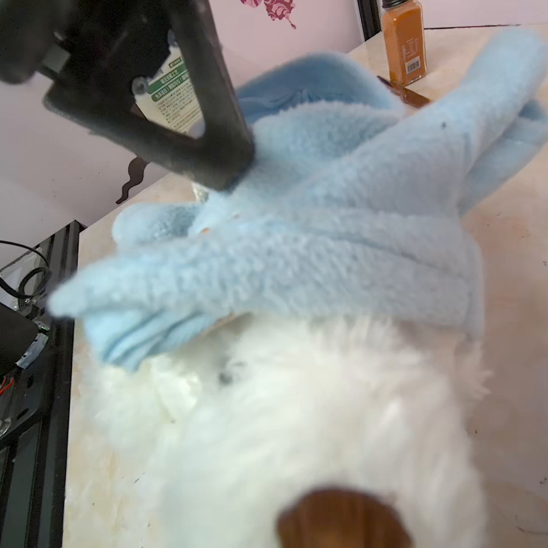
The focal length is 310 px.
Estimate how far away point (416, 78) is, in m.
0.443
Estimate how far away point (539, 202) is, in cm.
23.9
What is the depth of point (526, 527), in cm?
13.3
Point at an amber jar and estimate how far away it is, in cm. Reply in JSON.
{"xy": [411, 71], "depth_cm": 43.6}
